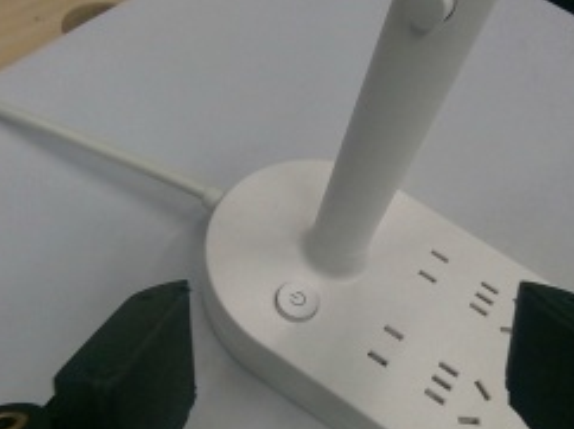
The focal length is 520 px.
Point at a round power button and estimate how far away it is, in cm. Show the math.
Position in the image: (300, 304)
Edges: (276, 302), (319, 302)
Span in pixels = 319 - 276 = 43 px
Real span ≈ 1.6 cm
Distance from the camera = focal length · real span / span in pixels = 520 · 1.6 / 43 = 19.3 cm
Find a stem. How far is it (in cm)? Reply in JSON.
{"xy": [373, 152], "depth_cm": 14.7}
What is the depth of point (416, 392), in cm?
18.2
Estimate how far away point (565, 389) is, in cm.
8.4
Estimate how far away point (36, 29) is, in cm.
31.4
